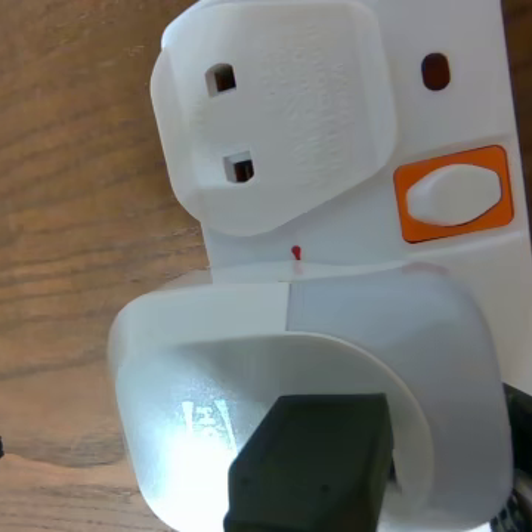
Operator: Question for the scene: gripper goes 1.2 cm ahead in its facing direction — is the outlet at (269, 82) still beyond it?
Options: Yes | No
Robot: Yes
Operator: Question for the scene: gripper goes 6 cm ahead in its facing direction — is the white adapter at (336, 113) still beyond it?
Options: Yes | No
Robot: No
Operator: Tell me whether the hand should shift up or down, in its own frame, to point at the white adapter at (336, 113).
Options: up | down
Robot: up
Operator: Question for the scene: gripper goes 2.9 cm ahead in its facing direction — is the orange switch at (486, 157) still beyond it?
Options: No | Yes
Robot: No
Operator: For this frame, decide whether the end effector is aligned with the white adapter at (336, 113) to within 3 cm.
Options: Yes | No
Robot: No
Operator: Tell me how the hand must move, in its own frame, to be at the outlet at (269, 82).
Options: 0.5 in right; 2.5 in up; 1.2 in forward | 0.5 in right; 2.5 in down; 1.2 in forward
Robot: 0.5 in right; 2.5 in up; 1.2 in forward
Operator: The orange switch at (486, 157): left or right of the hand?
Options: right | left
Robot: right
